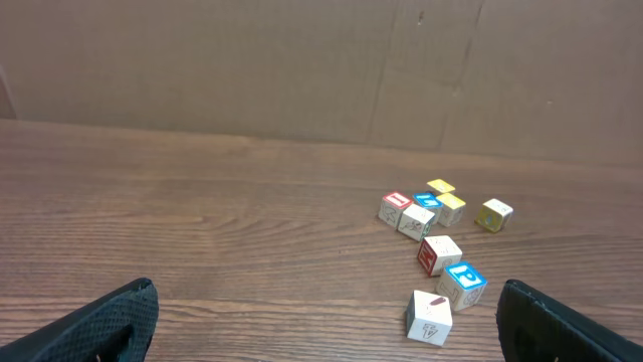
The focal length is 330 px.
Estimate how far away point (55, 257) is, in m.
0.306
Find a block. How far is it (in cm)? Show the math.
Pixel: (429, 322)
Endpoints: (423, 341), (435, 295)
Size in pixels = √((435 − 423)² + (341 − 295)²) = 48 px
True size ≈ 4.0 cm
Distance from the camera = focal length × true size ÷ size in pixels = 330 × 4.0 ÷ 48 = 27.5 cm
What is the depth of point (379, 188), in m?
0.495
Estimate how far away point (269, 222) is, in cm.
39.2
